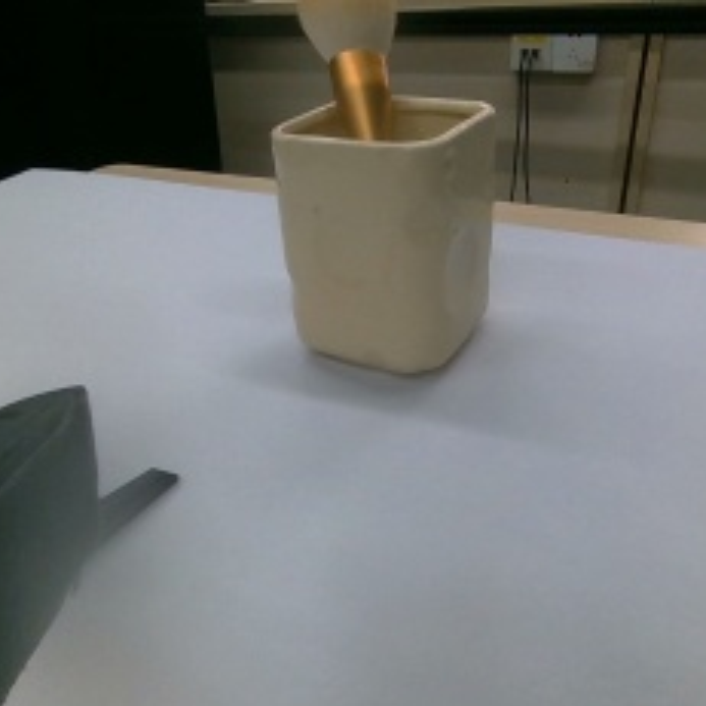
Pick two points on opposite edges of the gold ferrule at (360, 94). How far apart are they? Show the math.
Actual span ≈ 2.5 cm
Edges: (336, 97), (391, 92)
Span in the image = √((391 - 336)² + (97 - 92)²) = 55 px
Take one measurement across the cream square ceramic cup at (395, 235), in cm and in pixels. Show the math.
Actual span ≈ 9.5 cm
Edges: (282, 235), (490, 235)
Span in the image = 490 - 282 = 208 px
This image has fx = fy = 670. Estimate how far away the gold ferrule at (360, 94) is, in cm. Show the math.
Distance from the camera = focal length × actual span / span in the image = 670 × 2.5 / 55 = 30.5 cm
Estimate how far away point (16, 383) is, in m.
0.333
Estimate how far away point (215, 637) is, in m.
0.201
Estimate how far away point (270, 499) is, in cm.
25.0
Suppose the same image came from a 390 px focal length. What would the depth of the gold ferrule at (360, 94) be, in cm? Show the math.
Distance from the camera = focal length × actual span / span in the image = 390 × 2.5 / 55 = 17.7 cm
